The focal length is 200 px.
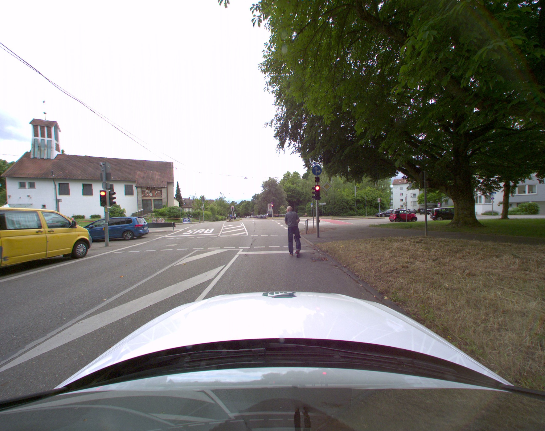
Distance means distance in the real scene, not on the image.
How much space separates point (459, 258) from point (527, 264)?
1034 millimetres

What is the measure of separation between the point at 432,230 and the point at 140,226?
18.9 m

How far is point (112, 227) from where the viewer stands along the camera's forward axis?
13.7m

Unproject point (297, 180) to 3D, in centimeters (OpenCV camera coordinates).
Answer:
(739, -1170, 7164)

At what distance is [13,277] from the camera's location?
5577 mm

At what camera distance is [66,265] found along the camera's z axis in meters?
6.86

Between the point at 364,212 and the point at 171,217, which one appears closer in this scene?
the point at 171,217

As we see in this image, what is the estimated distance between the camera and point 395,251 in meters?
5.92

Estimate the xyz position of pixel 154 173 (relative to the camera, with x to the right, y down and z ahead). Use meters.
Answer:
(-27.19, -9.04, 45.56)

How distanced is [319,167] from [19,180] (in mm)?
52302

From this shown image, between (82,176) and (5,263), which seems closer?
(5,263)

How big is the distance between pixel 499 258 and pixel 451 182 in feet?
39.8

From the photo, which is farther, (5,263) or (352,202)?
(352,202)

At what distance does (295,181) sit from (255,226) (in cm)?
5212

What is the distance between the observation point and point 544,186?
2906 cm

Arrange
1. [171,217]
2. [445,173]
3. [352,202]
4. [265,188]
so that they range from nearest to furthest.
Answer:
[445,173]
[171,217]
[352,202]
[265,188]

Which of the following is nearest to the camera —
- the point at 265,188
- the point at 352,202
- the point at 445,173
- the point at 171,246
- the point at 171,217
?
the point at 171,246

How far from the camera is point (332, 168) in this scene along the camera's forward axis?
1423cm

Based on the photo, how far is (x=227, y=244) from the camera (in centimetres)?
1040

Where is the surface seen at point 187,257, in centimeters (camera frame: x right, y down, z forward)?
(-330, 156, 754)

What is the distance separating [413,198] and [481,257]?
73627mm

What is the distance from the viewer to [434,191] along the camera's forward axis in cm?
1602

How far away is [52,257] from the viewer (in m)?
7.06
